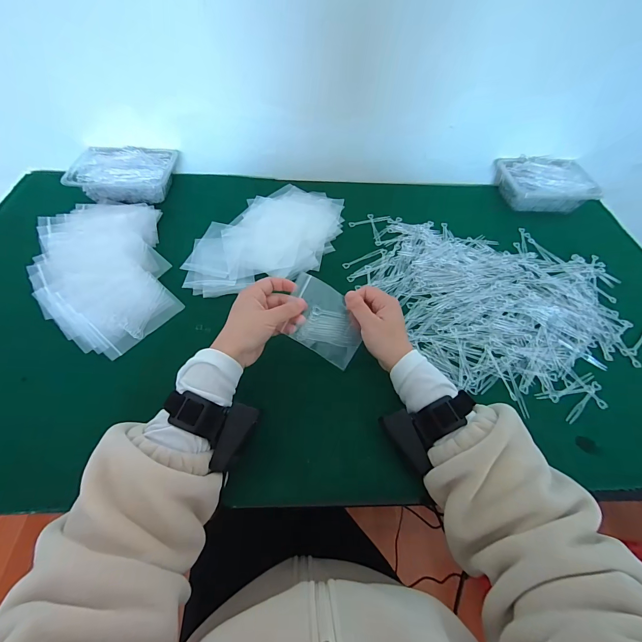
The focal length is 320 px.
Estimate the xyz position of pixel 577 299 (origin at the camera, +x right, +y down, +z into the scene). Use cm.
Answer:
(41.5, -3.5, 52.2)

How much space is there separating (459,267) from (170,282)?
18.62 inches

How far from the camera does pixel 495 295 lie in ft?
1.713

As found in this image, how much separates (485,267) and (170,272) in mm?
525

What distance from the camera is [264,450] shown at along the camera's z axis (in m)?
0.498

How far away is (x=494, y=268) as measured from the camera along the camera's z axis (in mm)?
556

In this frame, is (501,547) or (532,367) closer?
(501,547)

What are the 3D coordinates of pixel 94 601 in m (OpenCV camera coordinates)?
(-0.161, 0.199, 0.229)

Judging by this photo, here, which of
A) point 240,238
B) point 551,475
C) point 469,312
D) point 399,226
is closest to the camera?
point 551,475

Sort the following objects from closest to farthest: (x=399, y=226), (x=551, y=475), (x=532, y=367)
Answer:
(x=551, y=475), (x=532, y=367), (x=399, y=226)

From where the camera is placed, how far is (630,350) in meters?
0.478

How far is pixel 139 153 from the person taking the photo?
60.3cm

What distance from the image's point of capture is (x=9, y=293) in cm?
54.3

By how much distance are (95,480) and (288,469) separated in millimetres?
270

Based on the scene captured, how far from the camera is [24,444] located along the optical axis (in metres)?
0.554

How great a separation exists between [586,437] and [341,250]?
43.6 cm

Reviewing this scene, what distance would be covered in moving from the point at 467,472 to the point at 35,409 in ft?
2.291

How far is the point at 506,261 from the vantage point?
568mm

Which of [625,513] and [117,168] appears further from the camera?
[625,513]

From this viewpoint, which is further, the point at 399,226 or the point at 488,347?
the point at 399,226

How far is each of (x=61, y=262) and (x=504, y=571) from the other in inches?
25.53

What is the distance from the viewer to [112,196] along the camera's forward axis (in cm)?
59.2

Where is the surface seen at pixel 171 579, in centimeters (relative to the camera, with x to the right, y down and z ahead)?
(-12.2, 21.1, 26.3)
